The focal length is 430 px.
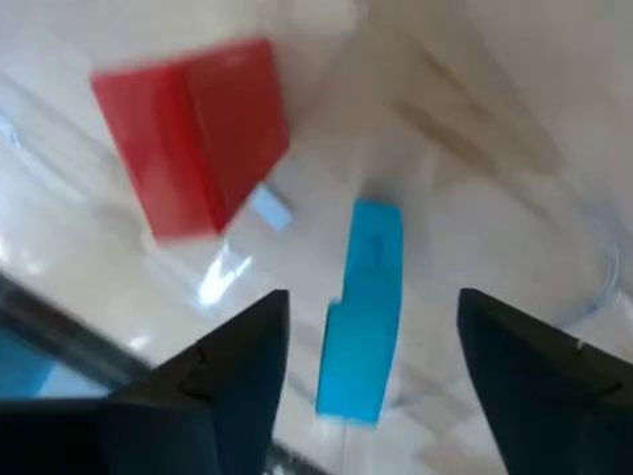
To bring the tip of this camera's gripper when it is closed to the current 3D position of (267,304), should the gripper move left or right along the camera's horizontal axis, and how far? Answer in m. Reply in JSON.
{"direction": "left", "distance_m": 0.027}

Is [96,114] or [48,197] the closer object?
[96,114]

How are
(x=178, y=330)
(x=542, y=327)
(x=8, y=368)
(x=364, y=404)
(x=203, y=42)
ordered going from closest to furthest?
(x=542, y=327)
(x=364, y=404)
(x=203, y=42)
(x=178, y=330)
(x=8, y=368)

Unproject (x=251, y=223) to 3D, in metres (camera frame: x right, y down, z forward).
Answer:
(-0.024, -0.005, 0.162)

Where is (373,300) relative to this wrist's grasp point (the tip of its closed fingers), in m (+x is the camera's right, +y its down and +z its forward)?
(-0.001, -0.002, 0.002)

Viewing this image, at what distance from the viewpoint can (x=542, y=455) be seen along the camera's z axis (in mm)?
70

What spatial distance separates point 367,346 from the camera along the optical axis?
0.107 m

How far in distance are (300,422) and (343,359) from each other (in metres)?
0.121

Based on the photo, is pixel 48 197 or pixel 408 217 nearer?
pixel 408 217

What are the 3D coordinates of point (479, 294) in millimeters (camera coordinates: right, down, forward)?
(38, 13, 99)

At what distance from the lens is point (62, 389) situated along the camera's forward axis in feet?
0.742

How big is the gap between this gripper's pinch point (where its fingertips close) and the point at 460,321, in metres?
0.020

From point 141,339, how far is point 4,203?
0.080m

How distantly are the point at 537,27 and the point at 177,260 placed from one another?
14.9cm

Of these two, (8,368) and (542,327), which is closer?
(542,327)

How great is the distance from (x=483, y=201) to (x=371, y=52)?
0.196 ft

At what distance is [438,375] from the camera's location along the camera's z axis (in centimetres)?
18.0

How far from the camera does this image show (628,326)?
0.152 metres

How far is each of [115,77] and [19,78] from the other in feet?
0.349

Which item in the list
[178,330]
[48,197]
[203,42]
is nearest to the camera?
[203,42]

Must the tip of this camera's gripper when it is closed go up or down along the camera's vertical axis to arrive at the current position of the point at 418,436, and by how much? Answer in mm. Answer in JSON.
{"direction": "down", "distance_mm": 75}

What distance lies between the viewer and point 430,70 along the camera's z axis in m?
0.124

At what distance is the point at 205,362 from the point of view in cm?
6.9

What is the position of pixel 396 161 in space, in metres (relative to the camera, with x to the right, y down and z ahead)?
(0.026, -0.025, 0.140)

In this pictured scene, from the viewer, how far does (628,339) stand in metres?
0.154

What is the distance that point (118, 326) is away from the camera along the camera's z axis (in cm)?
20.3

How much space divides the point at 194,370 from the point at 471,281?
117mm
